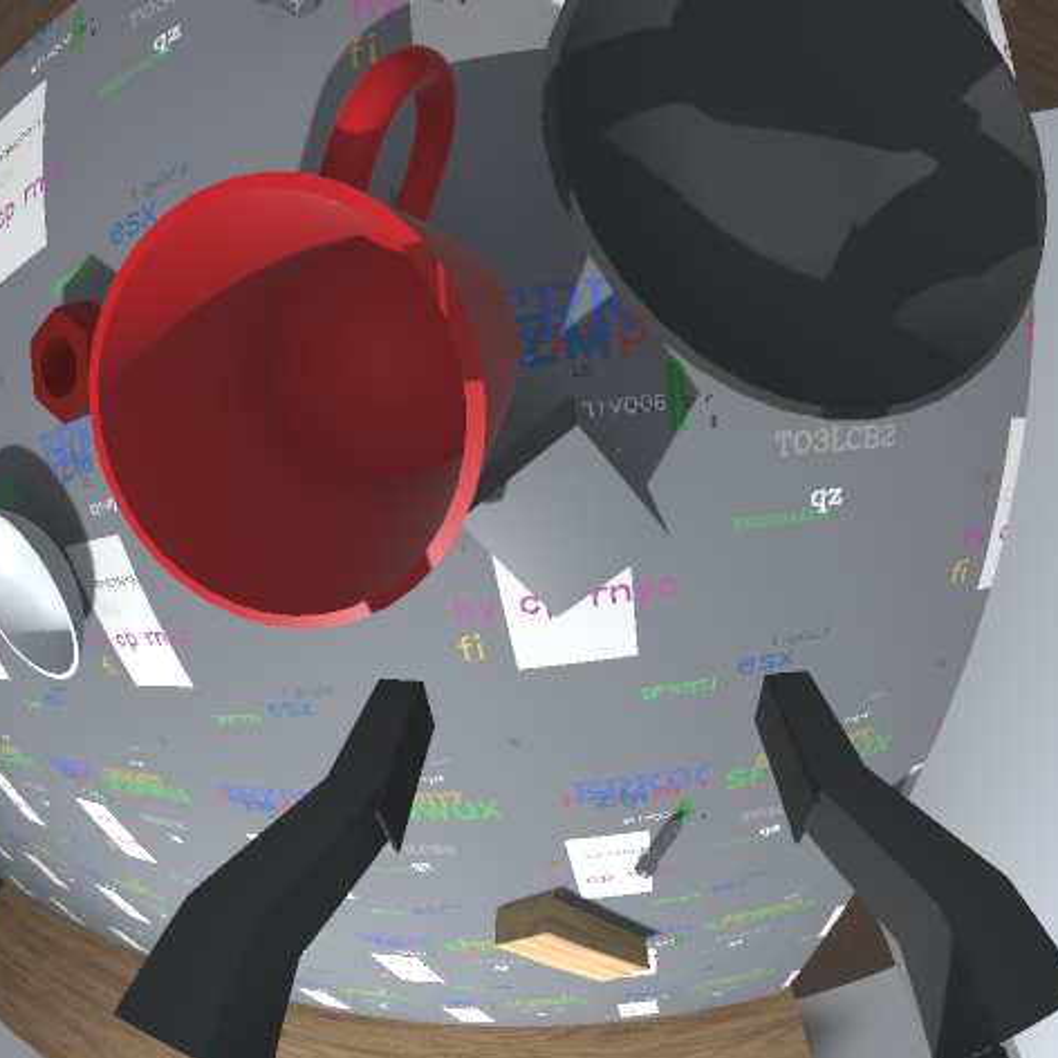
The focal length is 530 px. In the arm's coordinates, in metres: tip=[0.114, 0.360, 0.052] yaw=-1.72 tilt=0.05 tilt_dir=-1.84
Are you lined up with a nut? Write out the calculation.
Nut: pixel (61, 359)
Going straight down, the gripper lands at: (583, 593)
Offset right in the image ≈ -0.199 m
Offset up in the image ≈ 0.087 m
Image right, in the arm's axes = (cos(yaw), sin(yaw)) = (cos(-1.72), sin(-1.72)) = (-0.149, -0.989)
Image up, in the arm's axes = (-sin(yaw), cos(yaw)) = (0.989, -0.149)
Move = offset right * image right + offset up * image up = -0.199 * (-0.149, -0.989) + 0.087 * (0.989, -0.149) = (0.116, 0.184) m
New position = tip + move = (0.114, 0.360) + (0.116, 0.184) = (0.230, 0.544) m
Distance to move = sqrt(0.116^2 + 0.184^2) = 0.218 m
Lined up (within 0.02 m)? 0.218 >= 0.02, so no
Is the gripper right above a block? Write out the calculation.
Block: pixel (570, 940)
Going straight down, the gripper lands at: (583, 593)
Offset right in the image ≈ -0.013 m
Offset up in the image ≈ -0.280 m
Image right, in the arm's axes = (cos(yaw), sin(yaw)) = (cos(-1.72), sin(-1.72)) = (-0.149, -0.989)
Image up, in the arm's axes = (-sin(yaw), cos(yaw)) = (0.989, -0.149)
Move = offset right * image right + offset up * image up = -0.013 * (-0.149, -0.989) + (-0.280) * (0.989, -0.149) = (-0.275, 0.055) m
New position = tip + move = (0.114, 0.360) + (-0.275, 0.055) = (-0.161, 0.415) m
Distance to move = sqrt((-0.275)^2 + 0.055^2) = 0.280 m
Lined up (within 0.02 m)? 0.280 >= 0.02, so no
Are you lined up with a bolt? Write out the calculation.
Bolt: pixel (657, 850)
Going straight down, the gripper lands at: (583, 593)
Offset right in the image ≈ 0.039 m
Offset up in the image ≈ -0.194 m
Image right, in the arm's axes = (cos(yaw), sin(yaw)) = (cos(-1.72), sin(-1.72)) = (-0.149, -0.989)
Image up, in the arm's axes = (-sin(yaw), cos(yaw)) = (0.989, -0.149)
Move = offset right * image right + offset up * image up = 0.039 * (-0.149, -0.989) + (-0.194) * (0.989, -0.149) = (-0.198, -0.010) m
New position = tip + move = (0.114, 0.360) + (-0.198, -0.010) = (-0.084, 0.350) m
Distance to move = sqrt((-0.198)^2 + (-0.010)^2) = 0.198 m
Lined up (within 0.02 m)? 0.198 >= 0.02, so no
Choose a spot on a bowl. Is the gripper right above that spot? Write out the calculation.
Bowl: pixel (801, 189)
Going straight down, the gripper lands at: (583, 593)
Offset right in the image ≈ 0.070 m
Offset up in the image ≈ 0.115 m
Image right, in the arm's axes = (cos(yaw), sin(yaw)) = (cos(-1.72), sin(-1.72)) = (-0.149, -0.989)
Image up, in the arm's axes = (-sin(yaw), cos(yaw)) = (0.989, -0.149)
Move = offset right * image right + offset up * image up = 0.070 * (-0.149, -0.989) + 0.115 * (0.989, -0.149) = (0.103, -0.086) m
New position = tip + move = (0.114, 0.360) + (0.103, -0.086) = (0.217, 0.274) m
Distance to move = sqrt(0.103^2 + (-0.086)^2) = 0.134 m
Lined up (within 0.02 m)? 0.134 >= 0.02, so no
